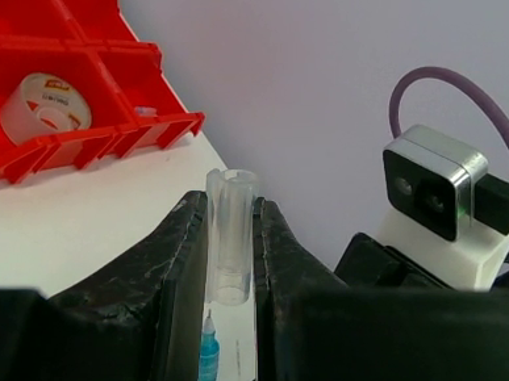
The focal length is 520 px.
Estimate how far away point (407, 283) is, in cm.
23.1
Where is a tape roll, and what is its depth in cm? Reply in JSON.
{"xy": [38, 95], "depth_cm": 56.9}
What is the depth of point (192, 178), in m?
0.737
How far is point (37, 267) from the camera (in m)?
0.470
